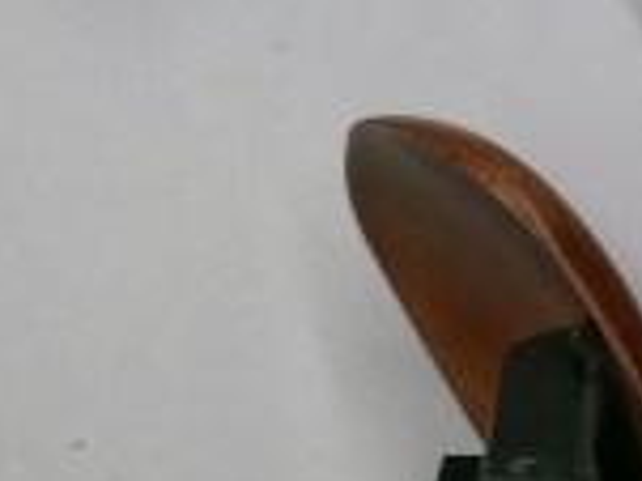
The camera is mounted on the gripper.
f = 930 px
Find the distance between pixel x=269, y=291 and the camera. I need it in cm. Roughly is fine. 14 centimeters.
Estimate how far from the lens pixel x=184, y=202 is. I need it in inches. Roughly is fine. 6 inches.
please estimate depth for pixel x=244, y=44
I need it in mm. 167 millimeters.
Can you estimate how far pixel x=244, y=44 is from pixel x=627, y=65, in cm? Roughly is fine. 6 centimeters.
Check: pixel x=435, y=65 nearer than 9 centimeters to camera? No.
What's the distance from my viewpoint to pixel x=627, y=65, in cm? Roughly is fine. 15 centimeters.
